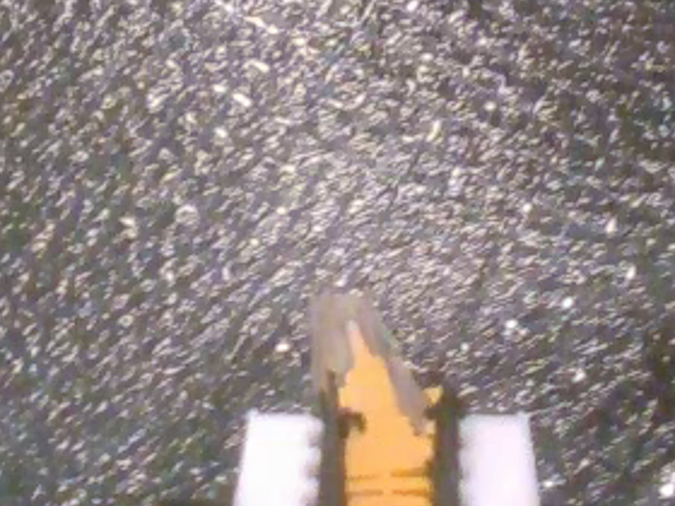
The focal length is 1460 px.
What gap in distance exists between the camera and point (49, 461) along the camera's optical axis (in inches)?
12.67

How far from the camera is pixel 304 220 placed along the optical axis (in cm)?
32.7

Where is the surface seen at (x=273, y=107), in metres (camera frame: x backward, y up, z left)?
(-0.332, 0.033, 0.015)

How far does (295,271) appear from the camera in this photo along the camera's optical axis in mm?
325

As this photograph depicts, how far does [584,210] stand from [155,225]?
95 mm

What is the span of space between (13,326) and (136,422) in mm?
35

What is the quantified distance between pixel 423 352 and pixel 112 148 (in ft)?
0.28

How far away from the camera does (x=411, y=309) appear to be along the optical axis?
0.32 m

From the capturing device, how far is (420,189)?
327mm

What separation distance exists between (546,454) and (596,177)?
0.06m

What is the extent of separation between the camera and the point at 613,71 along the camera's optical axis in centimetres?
33.0

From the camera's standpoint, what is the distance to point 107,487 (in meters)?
0.32

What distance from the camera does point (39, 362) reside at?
0.33m

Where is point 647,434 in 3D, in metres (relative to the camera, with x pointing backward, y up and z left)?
(-0.315, -0.039, -0.066)

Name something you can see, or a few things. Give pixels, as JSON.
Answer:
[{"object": "cable", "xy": [379, 485]}]
